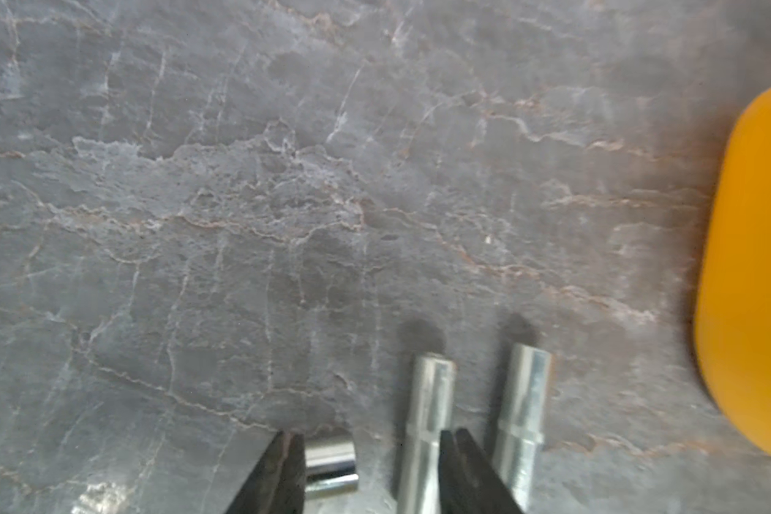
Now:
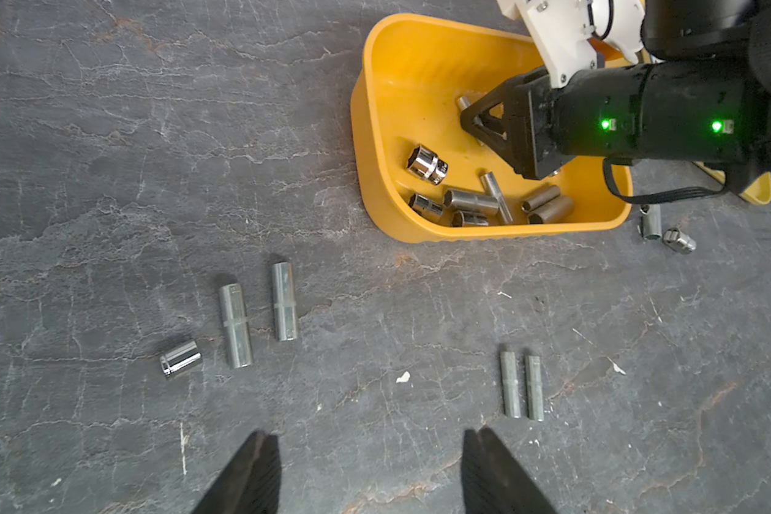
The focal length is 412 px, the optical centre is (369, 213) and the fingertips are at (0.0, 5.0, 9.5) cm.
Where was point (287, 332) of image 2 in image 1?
[523, 495]
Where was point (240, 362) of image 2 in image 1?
out of view
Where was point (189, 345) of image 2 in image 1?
[342, 452]
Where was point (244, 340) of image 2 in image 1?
[435, 478]
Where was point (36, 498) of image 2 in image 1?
out of view
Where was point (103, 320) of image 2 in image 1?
[220, 337]
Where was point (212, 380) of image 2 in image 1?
out of view
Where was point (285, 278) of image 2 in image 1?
[535, 383]
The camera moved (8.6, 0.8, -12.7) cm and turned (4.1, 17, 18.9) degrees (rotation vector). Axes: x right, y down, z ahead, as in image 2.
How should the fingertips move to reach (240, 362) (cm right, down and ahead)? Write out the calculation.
Same point in image 1: out of view, so can't triangulate
Depth by eye ≈ 24.9 cm
Right of the camera ≈ -7.8 cm
Down from the camera ≈ 8.4 cm
Offset = (right, down, depth) - fingertips = (-7.8, 8.4, 24.9) - (0.0, 5.0, 9.5) = (-7.8, 3.4, 15.4) cm
Is that point where the fingertips would close? no
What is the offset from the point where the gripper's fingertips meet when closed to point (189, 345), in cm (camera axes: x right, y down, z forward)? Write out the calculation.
Same point in image 1: (342, 452)
Lens distortion: small
Without the rotation = (342, 452) rotated by (-4.1, -17, -18.9) degrees = (305, 519)
Disparity in y = 519 - 345 = 174 px
Pixels from centre = 519 - 213 = 306 px
Depth = (focal length × move down - pixels from centre × move ahead) / disparity = (412 × 0.8 - 306 × (-12.7)) / 174 = (329.6 - (-3886.2)) / 174 = 4215.8 / 174 = 24.2 cm
Right of the camera ≈ -10.6 cm
Down from the camera ≈ 7.3 cm
Offset = (right, down, depth) - fingertips = (-10.6, 7.3, 24.2) - (0.0, 5.0, 9.5) = (-10.6, 2.3, 14.7) cm
Is that point where the fingertips would close? no
